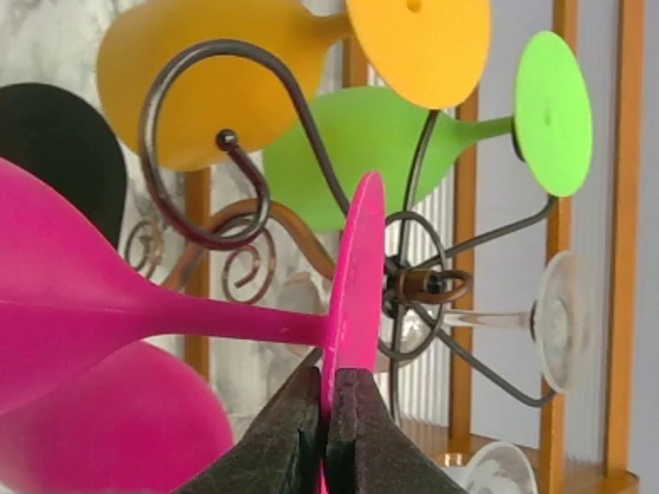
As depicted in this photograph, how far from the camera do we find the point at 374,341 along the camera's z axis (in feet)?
0.602

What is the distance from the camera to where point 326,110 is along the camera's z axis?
0.370 metres

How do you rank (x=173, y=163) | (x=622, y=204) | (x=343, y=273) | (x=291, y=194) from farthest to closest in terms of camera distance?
(x=622, y=204) > (x=291, y=194) > (x=173, y=163) > (x=343, y=273)

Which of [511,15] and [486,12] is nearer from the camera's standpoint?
[486,12]

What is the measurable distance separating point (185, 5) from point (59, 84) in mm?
242

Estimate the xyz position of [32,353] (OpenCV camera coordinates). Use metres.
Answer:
(-0.065, 0.024, 0.147)

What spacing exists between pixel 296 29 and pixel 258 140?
0.061 m

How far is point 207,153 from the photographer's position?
0.322 meters

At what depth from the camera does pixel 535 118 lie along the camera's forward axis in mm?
298

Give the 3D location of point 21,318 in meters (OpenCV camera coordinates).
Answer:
(-0.066, 0.015, 0.143)

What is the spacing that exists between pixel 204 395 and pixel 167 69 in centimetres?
15.4

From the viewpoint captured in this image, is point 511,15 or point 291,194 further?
point 511,15

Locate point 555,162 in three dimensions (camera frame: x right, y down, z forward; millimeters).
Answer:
(105, -39, 304)

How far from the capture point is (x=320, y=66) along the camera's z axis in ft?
0.917

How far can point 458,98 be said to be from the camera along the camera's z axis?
0.236 m

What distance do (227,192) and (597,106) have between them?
30.1 cm

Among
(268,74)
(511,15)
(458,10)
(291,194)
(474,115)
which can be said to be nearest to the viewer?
(458,10)

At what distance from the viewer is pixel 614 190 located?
435 mm

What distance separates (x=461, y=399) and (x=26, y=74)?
0.401 meters

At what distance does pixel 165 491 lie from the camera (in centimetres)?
23.1

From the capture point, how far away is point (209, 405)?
27.1 centimetres

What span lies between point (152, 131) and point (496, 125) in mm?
209

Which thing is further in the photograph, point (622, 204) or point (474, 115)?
point (474, 115)
